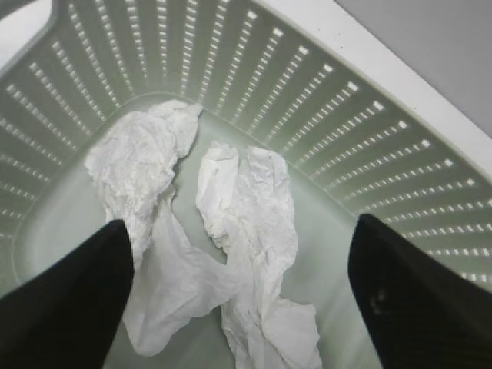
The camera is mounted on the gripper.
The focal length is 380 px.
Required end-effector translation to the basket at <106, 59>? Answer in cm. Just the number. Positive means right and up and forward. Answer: (-6, 5, 7)
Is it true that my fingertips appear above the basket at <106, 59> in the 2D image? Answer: no
